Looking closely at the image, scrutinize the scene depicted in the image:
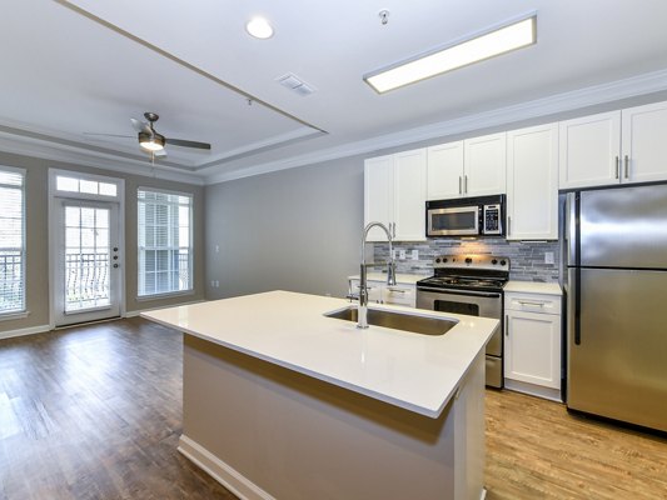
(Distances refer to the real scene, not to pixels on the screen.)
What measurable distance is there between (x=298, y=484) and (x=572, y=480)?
1.55 metres

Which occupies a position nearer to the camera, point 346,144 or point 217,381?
point 217,381

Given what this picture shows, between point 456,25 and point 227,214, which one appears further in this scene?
point 227,214

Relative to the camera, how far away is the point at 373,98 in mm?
2937

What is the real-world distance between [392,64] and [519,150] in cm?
146

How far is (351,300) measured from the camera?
2.13 m

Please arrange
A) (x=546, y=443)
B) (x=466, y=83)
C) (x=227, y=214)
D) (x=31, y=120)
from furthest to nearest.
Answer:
(x=227, y=214) → (x=31, y=120) → (x=466, y=83) → (x=546, y=443)

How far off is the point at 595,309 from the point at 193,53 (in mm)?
3428

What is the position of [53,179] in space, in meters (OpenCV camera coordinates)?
(-4.05, -1.02, 4.51)

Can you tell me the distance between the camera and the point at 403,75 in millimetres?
2413

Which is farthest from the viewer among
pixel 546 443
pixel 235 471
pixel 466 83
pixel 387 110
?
pixel 387 110

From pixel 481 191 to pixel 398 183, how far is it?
88cm

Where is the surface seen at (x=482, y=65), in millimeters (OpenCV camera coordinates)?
(1151, -1427, 2404)

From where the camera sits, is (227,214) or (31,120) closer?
(31,120)

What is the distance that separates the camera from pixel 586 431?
7.18 feet

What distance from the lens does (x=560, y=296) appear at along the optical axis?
252 cm

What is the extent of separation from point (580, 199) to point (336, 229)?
284cm

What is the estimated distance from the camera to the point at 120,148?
15.8ft

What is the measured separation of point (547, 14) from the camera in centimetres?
186

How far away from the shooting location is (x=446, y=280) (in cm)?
321

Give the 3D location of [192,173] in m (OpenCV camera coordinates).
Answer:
(-2.77, -1.51, 6.09)

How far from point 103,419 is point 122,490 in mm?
881

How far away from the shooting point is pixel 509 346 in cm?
273
